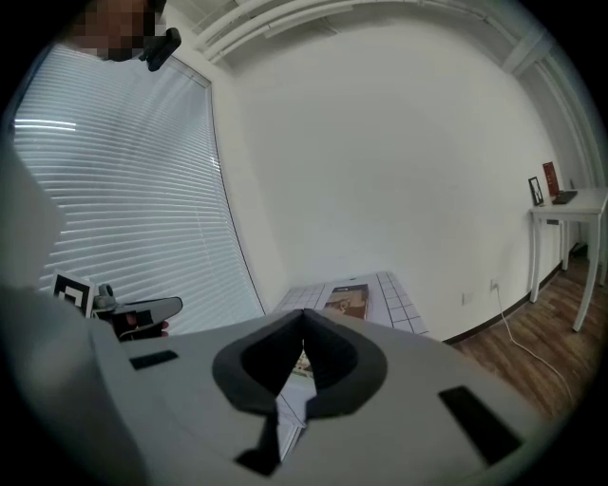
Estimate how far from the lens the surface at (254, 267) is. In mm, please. about 658 millimetres
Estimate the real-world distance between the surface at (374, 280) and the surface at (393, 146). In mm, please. about 708 millimetres
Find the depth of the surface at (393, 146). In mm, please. about 604 millimetres
